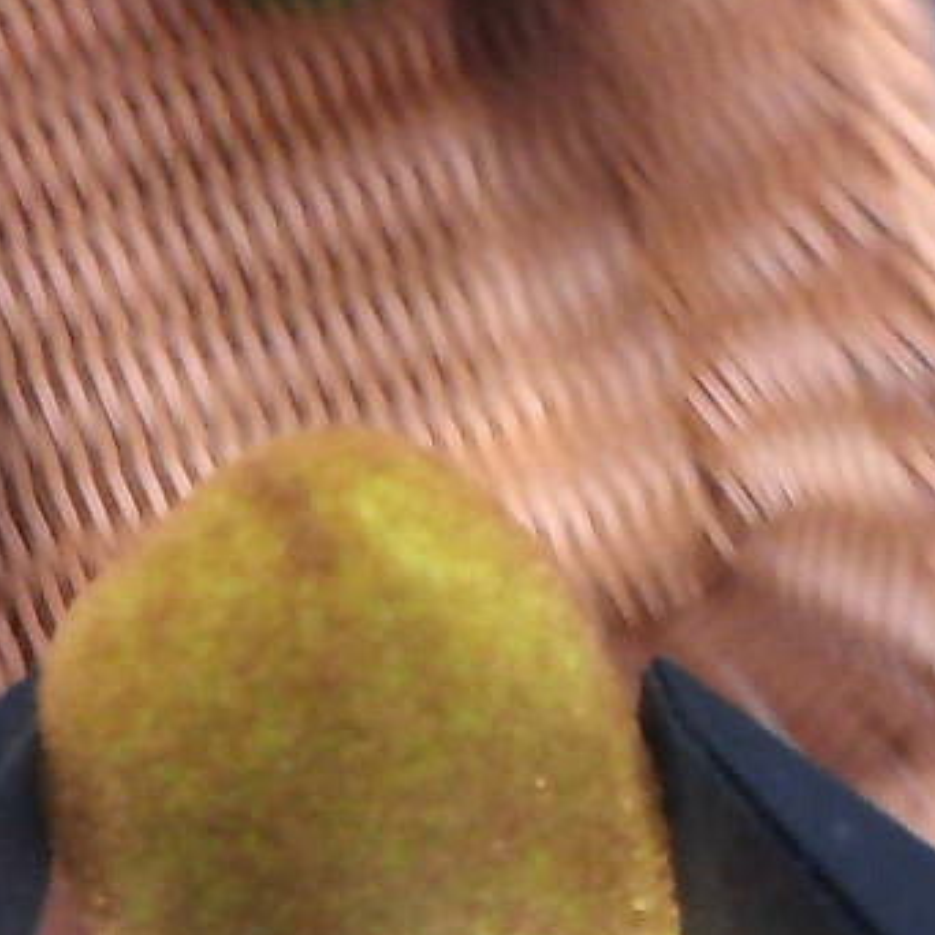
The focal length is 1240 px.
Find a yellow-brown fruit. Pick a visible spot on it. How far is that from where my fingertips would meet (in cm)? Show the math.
Where the fingertips would meet: pixel (369, 701), depth ≈ 12.3 cm
Yellow-brown fruit: pixel (354, 758), depth ≈ 10.4 cm
Forward = object depth - fingertip depth = 10.4 - 12.3 = -1.9 cm
Right of the fingertips ≈ -0.1 cm
Down from the fingertips ≈ 0.0 cm
Straight-line distance = √(forward² + right² + down²) = √((-1.9)² + (-0.1)² + 0.0²) = 1.9 cm
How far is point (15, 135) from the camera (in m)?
0.224
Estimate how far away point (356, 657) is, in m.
0.107
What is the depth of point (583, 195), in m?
0.223
